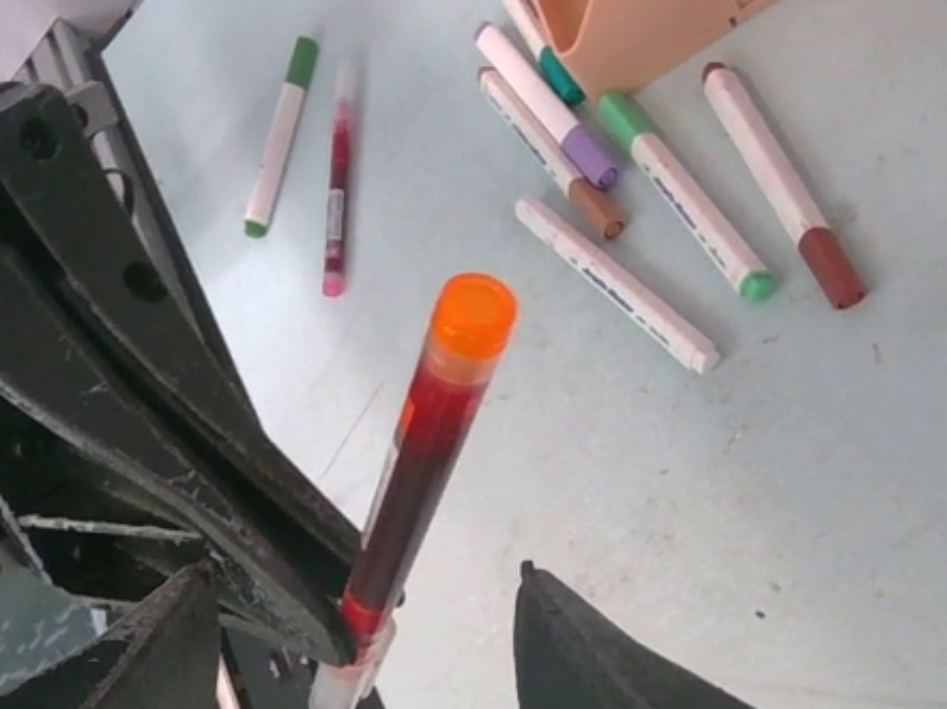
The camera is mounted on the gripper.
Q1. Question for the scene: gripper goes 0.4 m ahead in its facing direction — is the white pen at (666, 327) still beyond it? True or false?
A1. false

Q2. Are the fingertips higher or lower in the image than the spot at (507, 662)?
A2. higher

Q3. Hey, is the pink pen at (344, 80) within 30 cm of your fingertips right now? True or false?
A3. false

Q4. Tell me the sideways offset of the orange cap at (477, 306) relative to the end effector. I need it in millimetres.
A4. right by 13 mm

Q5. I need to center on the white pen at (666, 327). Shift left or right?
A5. right

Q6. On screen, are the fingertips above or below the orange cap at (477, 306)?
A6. below

